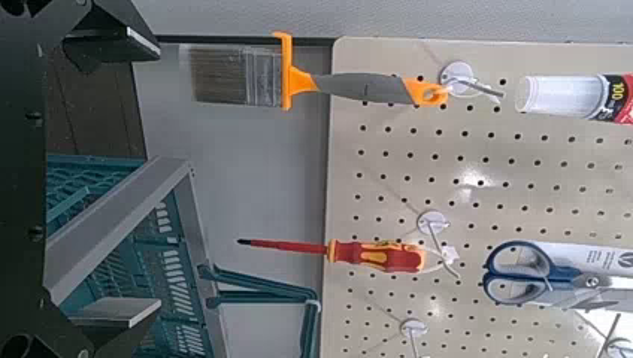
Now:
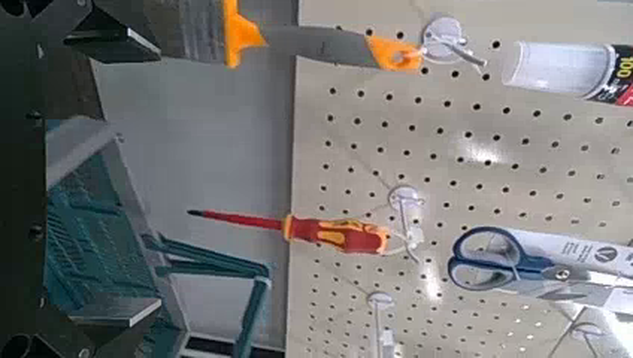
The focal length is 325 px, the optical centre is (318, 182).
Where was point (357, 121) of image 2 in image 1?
[385, 153]
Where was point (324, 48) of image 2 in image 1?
[367, 89]
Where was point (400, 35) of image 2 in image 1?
[420, 78]
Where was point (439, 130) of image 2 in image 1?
[459, 157]
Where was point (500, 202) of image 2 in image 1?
[521, 220]
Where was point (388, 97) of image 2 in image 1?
[413, 131]
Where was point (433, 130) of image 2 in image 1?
[454, 158]
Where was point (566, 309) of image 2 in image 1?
[598, 324]
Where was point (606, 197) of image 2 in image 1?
[618, 210]
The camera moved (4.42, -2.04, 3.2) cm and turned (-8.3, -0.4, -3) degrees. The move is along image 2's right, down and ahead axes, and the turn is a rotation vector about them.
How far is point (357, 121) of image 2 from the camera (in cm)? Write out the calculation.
In image 1: (385, 153)
Lens distortion: small
With the camera's turn undone = (385, 153) rotated by (8.3, 0.4, 3) degrees = (392, 108)
Disparity in x = 392 - 357 = 35 px
Pixels from centre = 392 - 318 = 74 px
Depth = (focal length × move right - pixels from centre × move ahead) / disparity = (325 × 4.42 - 74 × 3.2) / 35 = (1436.5 - 236.8) / 35 = 1199.7 / 35 = 34.3 cm
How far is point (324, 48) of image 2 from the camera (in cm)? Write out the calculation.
In image 1: (367, 89)
Lens distortion: small
With the camera's turn undone = (367, 89) rotated by (8.3, 0.4, 3) degrees = (378, 38)
Disparity in x = 378 - 324 = 54 px
Pixels from centre = 378 - 318 = 60 px
Depth = (focal length × move right - pixels from centre × move ahead) / disparity = (325 × 4.42 - 60 × 3.2) / 54 = (1436.5 - 192) / 54 = 1244.5 / 54 = 23.0 cm
